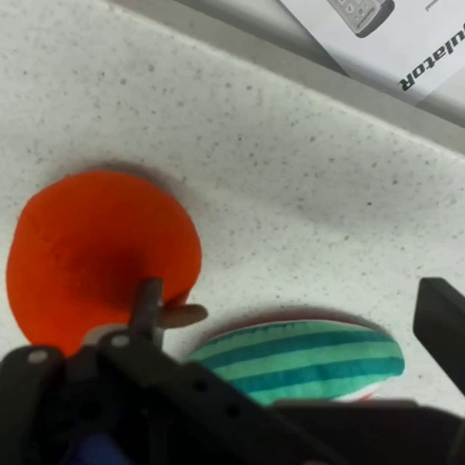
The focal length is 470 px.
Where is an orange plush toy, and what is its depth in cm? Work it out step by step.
Pixel: (97, 252)
Opposite edges: (6, 282), (197, 232)
Size in the image = √((197 - 6)² + (282 - 232)²) = 197 px
Actual size ≈ 7.8 cm
Distance = focal length · actual size / size in the image = 470 · 7.8 / 197 = 18.6 cm
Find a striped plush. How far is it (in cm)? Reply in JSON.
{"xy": [298, 359], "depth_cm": 22.7}
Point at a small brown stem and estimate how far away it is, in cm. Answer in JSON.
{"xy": [186, 315], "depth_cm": 18.4}
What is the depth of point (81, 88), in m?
0.189
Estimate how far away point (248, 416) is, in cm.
8.4
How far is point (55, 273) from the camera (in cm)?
17.5
